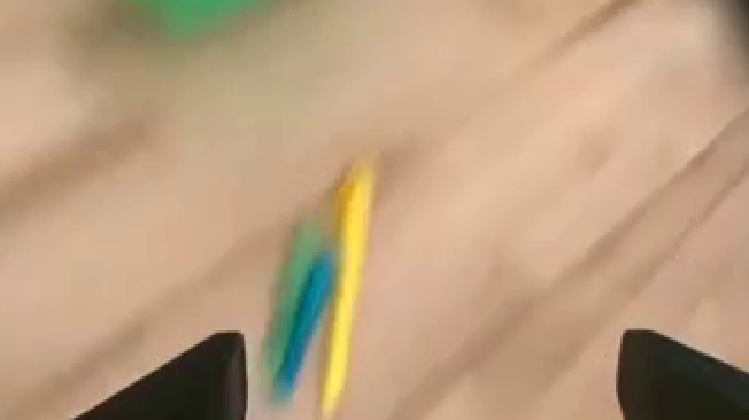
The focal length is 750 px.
Prompt: Would the blue marker at pixel [315, 292] remain out ahead of the end effector after it moves 0.58 metres forward? Return a boolean.
Response: False

Prompt: Looking at the gripper, is the blue marker at pixel [315, 292] off to its left or its right?
Response: left

